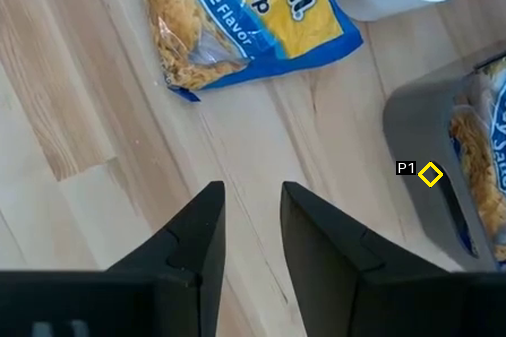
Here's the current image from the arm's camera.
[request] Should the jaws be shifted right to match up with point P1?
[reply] yes
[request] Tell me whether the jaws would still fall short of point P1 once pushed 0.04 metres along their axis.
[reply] yes
